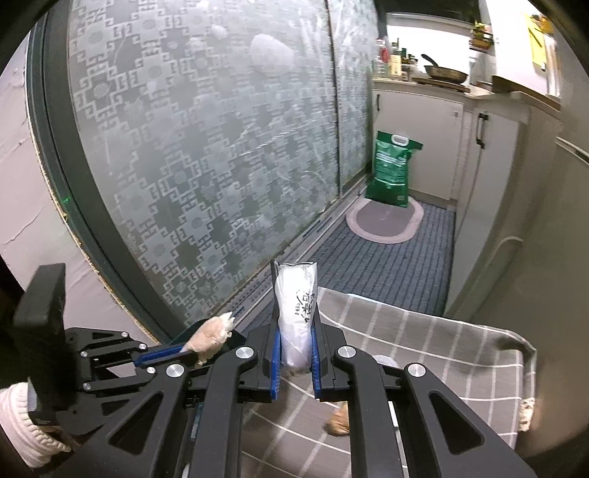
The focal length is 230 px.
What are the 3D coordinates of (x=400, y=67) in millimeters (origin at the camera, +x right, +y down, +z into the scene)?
(602, -996, 932)

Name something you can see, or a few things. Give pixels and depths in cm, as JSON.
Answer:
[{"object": "grey cloth", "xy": [425, 332], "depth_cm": 19.3}]

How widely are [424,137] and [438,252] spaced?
65.5 cm

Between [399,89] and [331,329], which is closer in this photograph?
[331,329]

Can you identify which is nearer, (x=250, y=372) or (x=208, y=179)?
(x=250, y=372)

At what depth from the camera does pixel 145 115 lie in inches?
12.22

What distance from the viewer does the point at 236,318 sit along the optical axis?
0.694m

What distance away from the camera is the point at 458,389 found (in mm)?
147

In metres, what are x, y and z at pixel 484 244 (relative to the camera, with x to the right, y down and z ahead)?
(0.448, 0.007, 0.402)

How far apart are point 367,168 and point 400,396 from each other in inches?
61.03

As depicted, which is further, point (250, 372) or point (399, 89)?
point (399, 89)

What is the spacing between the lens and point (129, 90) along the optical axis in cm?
26.0

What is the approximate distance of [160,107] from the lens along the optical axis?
32.9 centimetres

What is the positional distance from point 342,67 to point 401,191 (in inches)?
29.81

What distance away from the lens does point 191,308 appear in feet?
1.800

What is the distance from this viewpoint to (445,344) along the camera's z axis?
18.0 centimetres

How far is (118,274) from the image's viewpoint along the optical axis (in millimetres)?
347

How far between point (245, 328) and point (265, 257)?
0.256 metres
